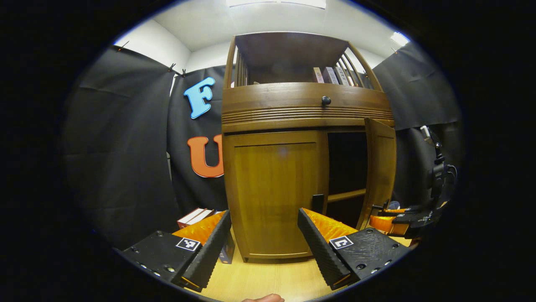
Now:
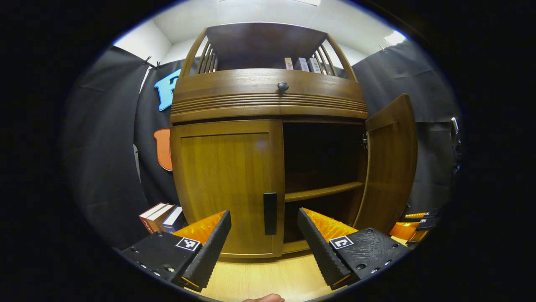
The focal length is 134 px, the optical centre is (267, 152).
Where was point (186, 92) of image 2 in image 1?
[234, 104]
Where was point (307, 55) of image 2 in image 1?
[332, 63]
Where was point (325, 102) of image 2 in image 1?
[360, 113]
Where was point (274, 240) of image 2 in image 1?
hidden
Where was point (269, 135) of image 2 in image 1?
[316, 144]
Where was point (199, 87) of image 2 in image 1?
[248, 99]
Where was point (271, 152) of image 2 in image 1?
[318, 159]
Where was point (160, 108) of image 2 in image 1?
[192, 116]
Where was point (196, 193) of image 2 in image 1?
[247, 198]
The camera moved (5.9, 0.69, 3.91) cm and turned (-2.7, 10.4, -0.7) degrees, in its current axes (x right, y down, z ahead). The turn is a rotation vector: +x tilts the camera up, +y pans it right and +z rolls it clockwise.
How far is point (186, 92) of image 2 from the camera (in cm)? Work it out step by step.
In image 1: (234, 104)
Lens distortion: too large to triangulate
Depth ~ 24.8 cm
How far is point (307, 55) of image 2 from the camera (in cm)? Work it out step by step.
In image 1: (332, 63)
Lens distortion: too large to triangulate
Depth ~ 55.6 cm
